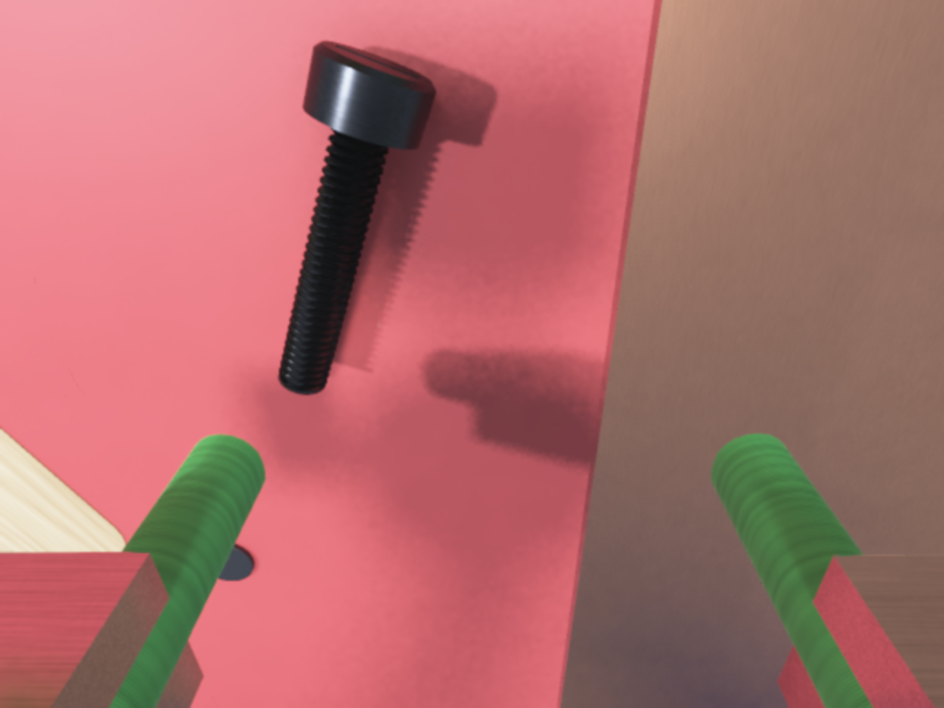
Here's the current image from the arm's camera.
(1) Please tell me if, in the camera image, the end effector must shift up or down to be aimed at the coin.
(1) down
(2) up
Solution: (1)
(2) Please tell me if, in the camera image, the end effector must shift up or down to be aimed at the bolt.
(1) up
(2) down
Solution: (1)
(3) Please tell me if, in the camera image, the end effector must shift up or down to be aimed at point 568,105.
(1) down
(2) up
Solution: (2)
